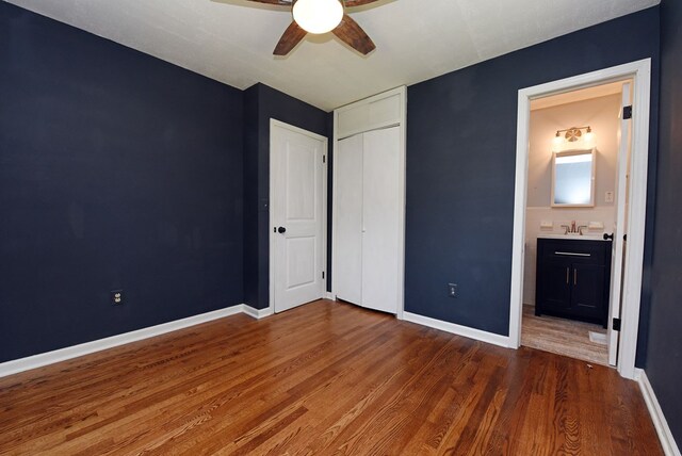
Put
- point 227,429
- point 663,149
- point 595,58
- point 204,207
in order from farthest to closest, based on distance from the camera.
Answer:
point 204,207 → point 595,58 → point 663,149 → point 227,429

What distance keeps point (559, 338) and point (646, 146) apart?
1731 millimetres

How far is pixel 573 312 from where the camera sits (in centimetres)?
302

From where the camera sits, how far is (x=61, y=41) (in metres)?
2.12

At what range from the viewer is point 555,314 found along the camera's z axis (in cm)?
315

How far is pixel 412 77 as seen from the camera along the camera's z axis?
2.86 m

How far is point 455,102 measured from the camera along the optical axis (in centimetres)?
273

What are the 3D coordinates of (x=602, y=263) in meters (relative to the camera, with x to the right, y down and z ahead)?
(2.73, 0.37, 2.90)

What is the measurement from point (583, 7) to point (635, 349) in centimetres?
237

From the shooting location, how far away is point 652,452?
4.39ft

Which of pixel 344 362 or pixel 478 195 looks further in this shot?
pixel 478 195

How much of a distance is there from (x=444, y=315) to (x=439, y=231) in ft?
2.80

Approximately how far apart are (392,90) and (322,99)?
0.87 meters

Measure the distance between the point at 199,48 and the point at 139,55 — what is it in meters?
0.57

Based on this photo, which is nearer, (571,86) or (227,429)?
(227,429)

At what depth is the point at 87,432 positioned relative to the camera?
1.45 meters

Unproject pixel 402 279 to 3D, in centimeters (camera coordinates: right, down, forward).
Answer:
(69, 58, 312)

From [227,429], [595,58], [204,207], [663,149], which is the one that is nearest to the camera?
[227,429]

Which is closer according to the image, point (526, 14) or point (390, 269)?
point (526, 14)

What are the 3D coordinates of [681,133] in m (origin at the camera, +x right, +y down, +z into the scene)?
(1.80, -0.50, 1.48)

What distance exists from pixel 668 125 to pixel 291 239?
10.6 ft

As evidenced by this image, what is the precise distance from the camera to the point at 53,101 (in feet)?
6.88

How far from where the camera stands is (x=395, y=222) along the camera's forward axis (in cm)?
315
